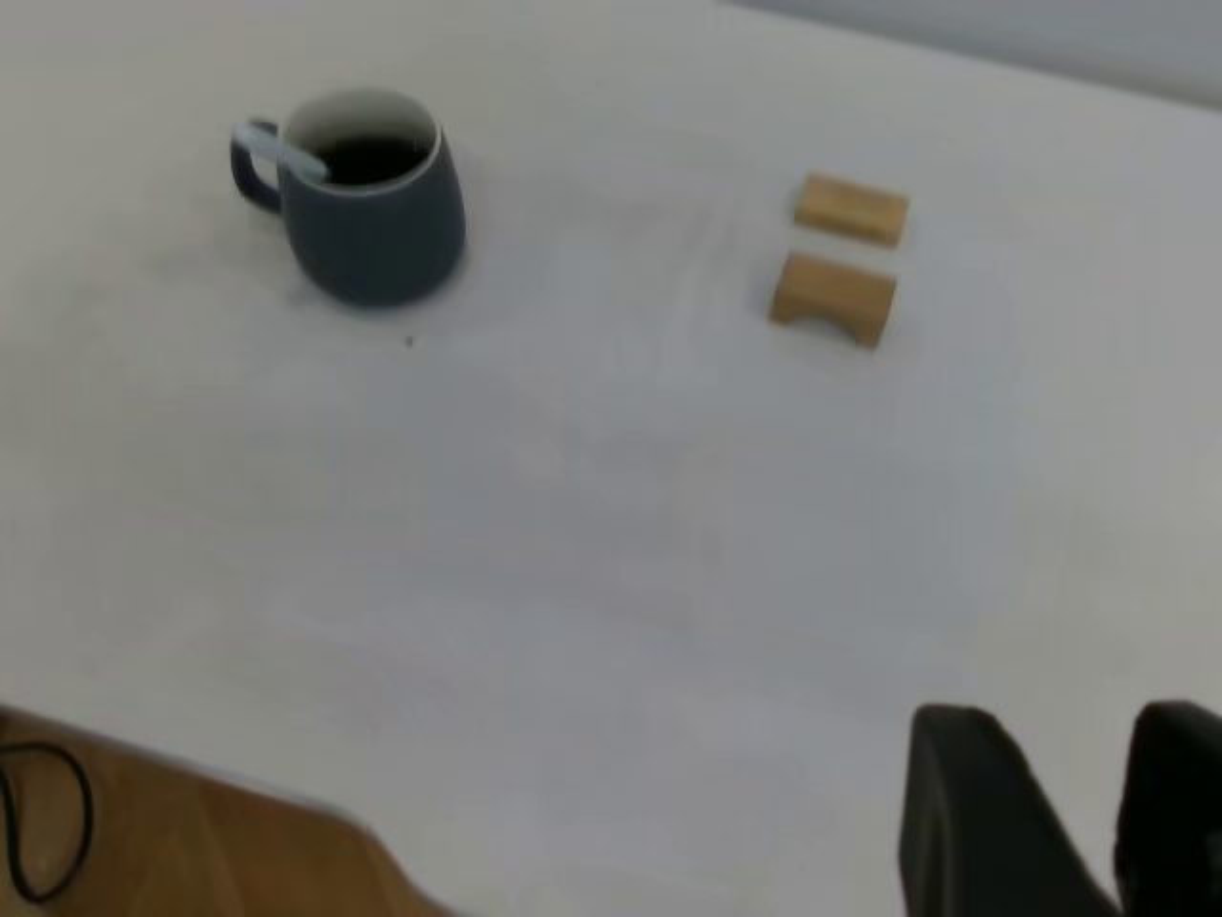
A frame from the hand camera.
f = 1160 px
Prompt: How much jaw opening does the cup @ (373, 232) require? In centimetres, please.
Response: 9.1 cm.

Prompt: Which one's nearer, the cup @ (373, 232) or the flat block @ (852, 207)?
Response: The cup.

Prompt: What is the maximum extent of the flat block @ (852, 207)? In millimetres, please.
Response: 63 mm.

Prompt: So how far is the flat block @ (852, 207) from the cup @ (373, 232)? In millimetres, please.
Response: 276 mm.

